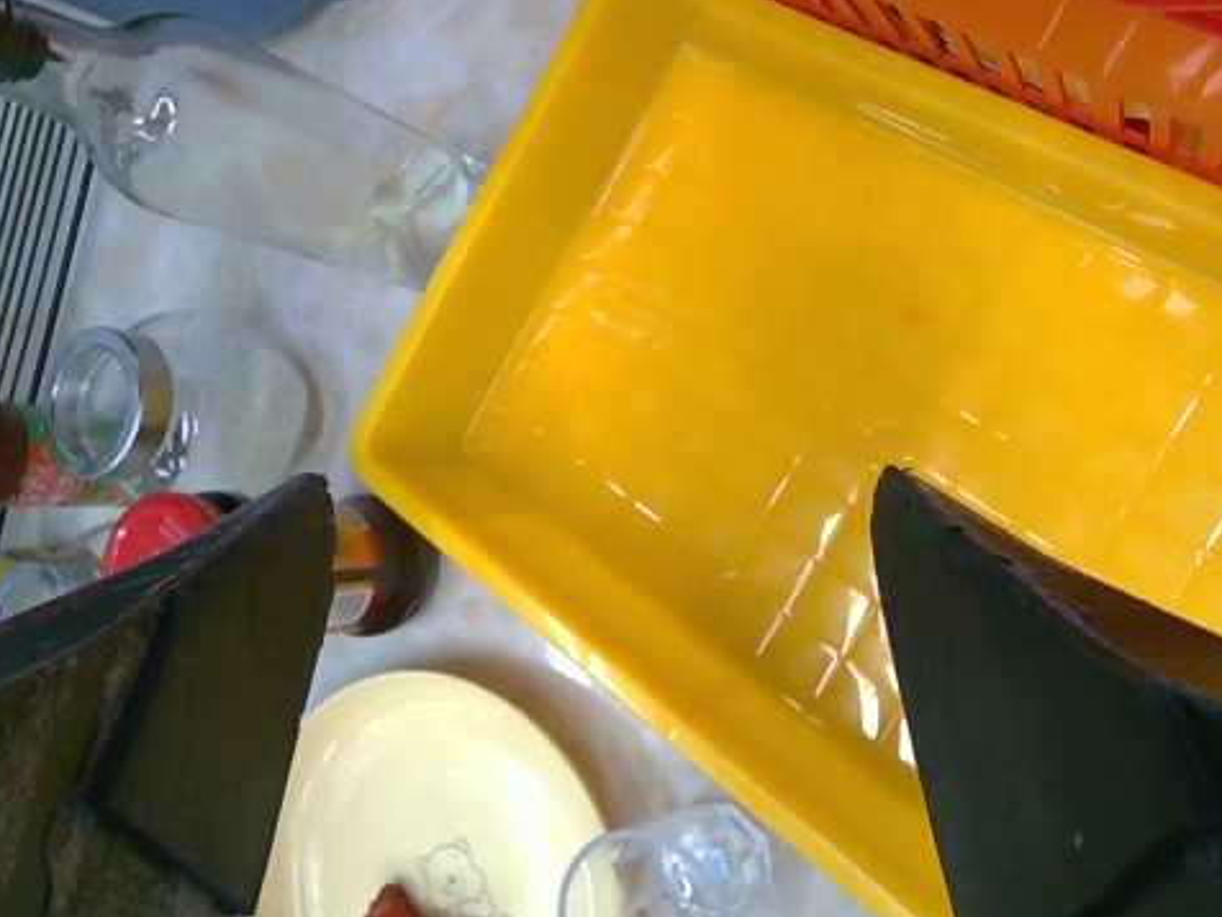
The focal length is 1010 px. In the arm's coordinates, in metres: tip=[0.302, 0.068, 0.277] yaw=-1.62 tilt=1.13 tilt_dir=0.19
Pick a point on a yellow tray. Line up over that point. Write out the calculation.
Yellow tray: pixel (766, 265)
Going straight down, the gripper lands at: (924, 538)
Offset right in the image ≈ -0.058 m
Offset up in the image ≈ 0.112 m
Image right, in the arm's axes = (cos(yaw), sin(yaw)) = (cos(-1.62), sin(-1.62)) = (-0.049, -0.999)
Image up, in the arm's axes = (-sin(yaw), cos(yaw)) = (0.999, -0.049)
Move = offset right × image right + offset up × image up = -0.058 × (-0.049, -0.999) + 0.112 × (0.999, -0.049) = (0.115, 0.052) m
New position = tip + move = (0.302, 0.068) + (0.115, 0.052) = (0.417, 0.120) m
Distance to move = √(0.115² + 0.052²) = 0.126 m
Lined up before moving (within 0.02 m)? 0.126 ≥ 0.02, so no
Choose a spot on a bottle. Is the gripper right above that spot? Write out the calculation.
Bottle: pixel (201, 124)
Going straight down, the gripper lands at: (924, 538)
Offset right in the image ≈ -0.188 m
Offset up in the image ≈ 0.128 m
Image right, in the arm's axes = (cos(yaw), sin(yaw)) = (cos(-1.62), sin(-1.62)) = (-0.049, -0.999)
Image up, in the arm's axes = (-sin(yaw), cos(yaw)) = (0.999, -0.049)
Move = offset right × image right + offset up × image up = -0.188 × (-0.049, -0.999) + 0.128 × (0.999, -0.049) = (0.137, 0.182) m
New position = tip + move = (0.302, 0.068) + (0.137, 0.182) = (0.439, 0.250) m
Distance to move = √(0.137² + 0.182²) = 0.228 m
Lined up (within 0.02 m)? 0.228 ≥ 0.02, so no
